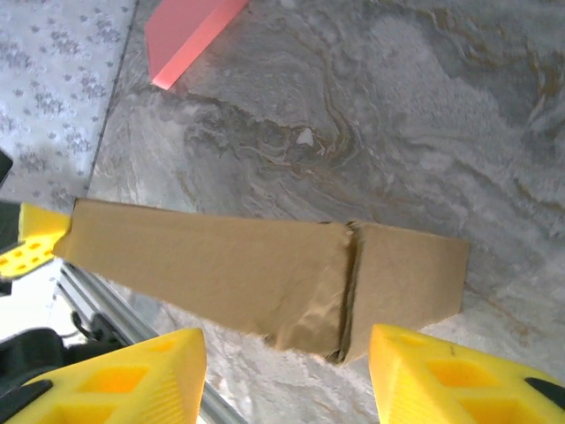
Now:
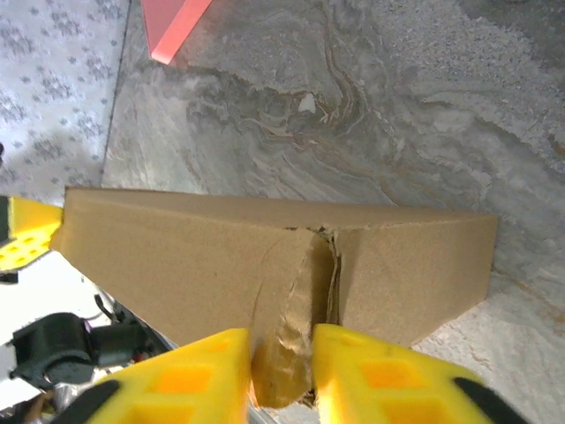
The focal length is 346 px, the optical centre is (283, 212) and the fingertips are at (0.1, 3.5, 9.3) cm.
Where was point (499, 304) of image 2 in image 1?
[474, 320]
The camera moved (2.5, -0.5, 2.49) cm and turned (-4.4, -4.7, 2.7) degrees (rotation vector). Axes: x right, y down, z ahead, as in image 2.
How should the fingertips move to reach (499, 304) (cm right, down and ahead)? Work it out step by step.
Match in image 1: (474, 320)
Lens distortion: small
Without the rotation = (474, 320) rotated by (4.4, 4.7, -2.7) degrees = (513, 286)
Shift in y = 286 − 304 = -18 px
Pixels from centre = 286 − 212 = 74 px
Depth = (focal length × move down − pixels from centre × move ahead) ÷ shift = (346 × (-0.5) − 74 × 2.49) ÷ (-18) = (-173 − 184.26) ÷ (-18) = -357.26 ÷ (-18) = 19.8 cm
Right of the camera = (x − centre x) × depth ÷ focal length = (499 − 283) × 19.8 ÷ 346 = 12.4 cm
Down from the camera = (y − centre y) × depth ÷ focal length = (304 − 212) × 19.8 ÷ 346 = 5.3 cm
Offset = (right, down, depth) − fingertips = (12.4, 5.3, 19.8) − (0.1, 3.5, 9.3) = (12.3, 1.8, 10.5) cm
Between the fingers? no
